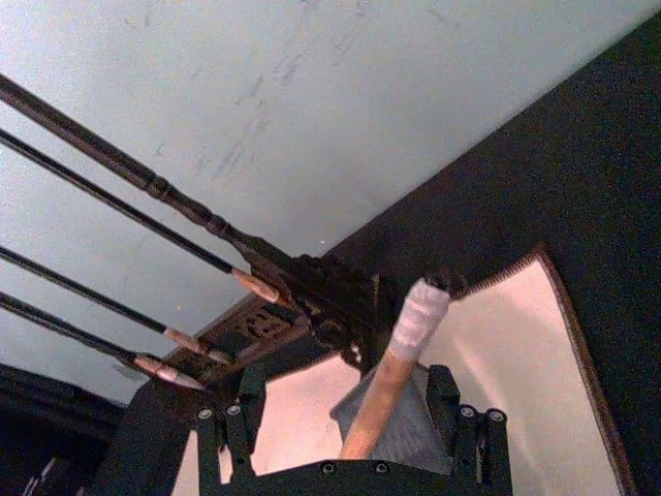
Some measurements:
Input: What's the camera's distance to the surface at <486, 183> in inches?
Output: 13.1
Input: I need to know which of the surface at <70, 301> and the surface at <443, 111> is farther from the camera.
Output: surface at <70, 301>
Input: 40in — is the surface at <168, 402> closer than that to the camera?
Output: Yes
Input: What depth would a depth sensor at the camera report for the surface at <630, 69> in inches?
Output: 10.7
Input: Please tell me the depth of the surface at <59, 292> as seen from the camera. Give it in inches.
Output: 26.3
